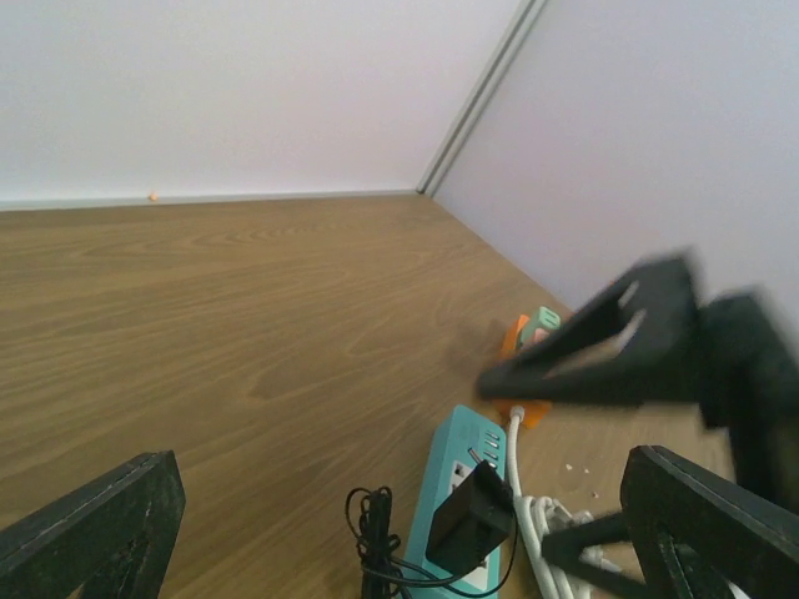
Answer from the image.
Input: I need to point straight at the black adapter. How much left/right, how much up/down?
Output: Right by 38 millimeters and down by 138 millimeters
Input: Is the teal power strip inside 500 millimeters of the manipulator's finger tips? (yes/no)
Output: Yes
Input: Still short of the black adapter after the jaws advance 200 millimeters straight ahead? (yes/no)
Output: No
